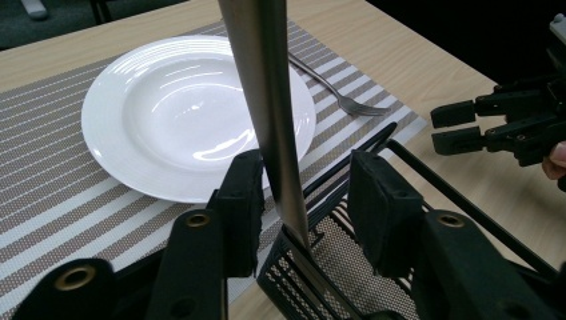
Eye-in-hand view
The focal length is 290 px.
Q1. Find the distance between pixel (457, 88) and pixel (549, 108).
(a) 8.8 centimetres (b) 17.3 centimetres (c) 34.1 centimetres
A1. (b) 17.3 centimetres

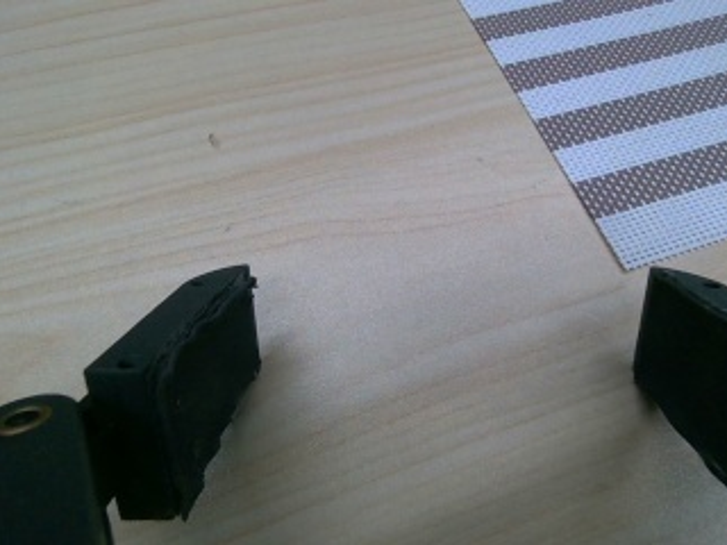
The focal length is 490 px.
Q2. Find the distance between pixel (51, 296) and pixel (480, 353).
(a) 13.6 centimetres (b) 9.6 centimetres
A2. (b) 9.6 centimetres

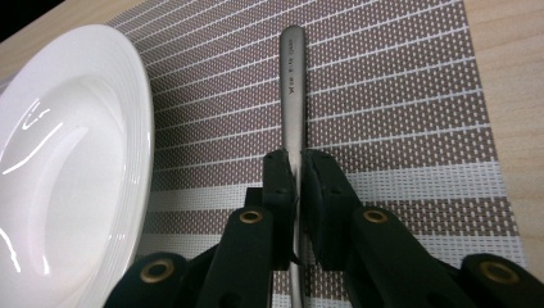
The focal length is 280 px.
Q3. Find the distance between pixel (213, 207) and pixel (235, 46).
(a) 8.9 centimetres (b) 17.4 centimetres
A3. (a) 8.9 centimetres

